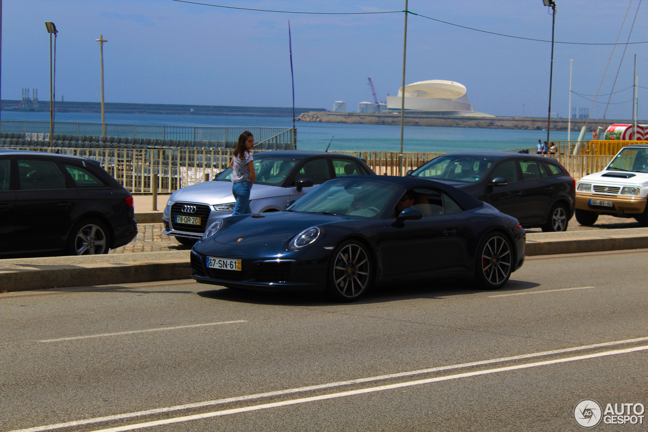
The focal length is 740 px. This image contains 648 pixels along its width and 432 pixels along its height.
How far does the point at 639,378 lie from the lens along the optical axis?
5.52 m

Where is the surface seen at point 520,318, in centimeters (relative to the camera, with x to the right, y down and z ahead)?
(202, 106, 764)

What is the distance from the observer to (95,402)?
4562 millimetres

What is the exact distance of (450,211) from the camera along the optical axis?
9.20 meters

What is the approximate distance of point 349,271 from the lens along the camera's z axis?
8.02m

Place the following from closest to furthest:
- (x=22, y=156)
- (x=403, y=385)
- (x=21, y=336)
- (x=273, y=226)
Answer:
(x=403, y=385) → (x=21, y=336) → (x=273, y=226) → (x=22, y=156)

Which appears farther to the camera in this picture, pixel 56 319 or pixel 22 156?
pixel 22 156

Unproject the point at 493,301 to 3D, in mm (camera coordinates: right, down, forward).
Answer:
(1981, 998, 8641)

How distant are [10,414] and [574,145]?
45.9 metres

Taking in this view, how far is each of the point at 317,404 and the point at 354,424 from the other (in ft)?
1.36

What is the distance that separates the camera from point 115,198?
1058 centimetres

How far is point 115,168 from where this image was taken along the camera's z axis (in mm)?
20625

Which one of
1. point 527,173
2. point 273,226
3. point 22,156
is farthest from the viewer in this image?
point 527,173

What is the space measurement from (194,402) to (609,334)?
425 centimetres

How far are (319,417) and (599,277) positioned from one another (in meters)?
7.48

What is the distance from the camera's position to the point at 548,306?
8.36 meters

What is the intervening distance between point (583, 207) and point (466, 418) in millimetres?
14556

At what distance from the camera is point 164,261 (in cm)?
970

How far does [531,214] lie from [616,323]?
776 cm

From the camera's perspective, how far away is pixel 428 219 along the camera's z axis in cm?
888

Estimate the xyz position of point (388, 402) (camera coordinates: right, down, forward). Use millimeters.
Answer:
(412, 1199, 4766)

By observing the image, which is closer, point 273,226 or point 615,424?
point 615,424
